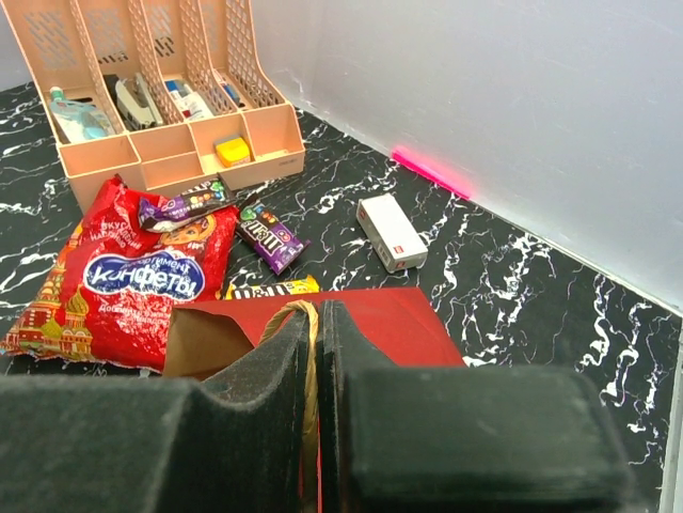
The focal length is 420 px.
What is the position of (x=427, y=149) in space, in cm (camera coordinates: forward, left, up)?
(72.4, -14.7, 19.2)

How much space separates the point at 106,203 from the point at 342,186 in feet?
1.127

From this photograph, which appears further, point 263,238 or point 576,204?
point 576,204

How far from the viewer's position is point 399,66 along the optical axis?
2.214 feet

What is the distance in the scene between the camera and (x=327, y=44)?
2.380 feet

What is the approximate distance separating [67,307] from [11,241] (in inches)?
7.49

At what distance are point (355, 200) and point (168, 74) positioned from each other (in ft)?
1.425

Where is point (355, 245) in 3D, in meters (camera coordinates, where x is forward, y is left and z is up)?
(0.606, -0.020, 0.022)

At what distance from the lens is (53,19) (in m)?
0.625

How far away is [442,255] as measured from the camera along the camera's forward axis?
0.619m

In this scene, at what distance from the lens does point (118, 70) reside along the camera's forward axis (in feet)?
2.342

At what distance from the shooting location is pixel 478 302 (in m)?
0.575

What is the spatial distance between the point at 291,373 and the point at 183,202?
1.471ft

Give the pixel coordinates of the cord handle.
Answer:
(312, 322)

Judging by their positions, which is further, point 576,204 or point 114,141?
point 576,204

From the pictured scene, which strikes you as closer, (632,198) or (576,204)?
(632,198)

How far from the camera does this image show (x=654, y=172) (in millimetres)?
560

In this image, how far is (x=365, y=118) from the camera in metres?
0.761
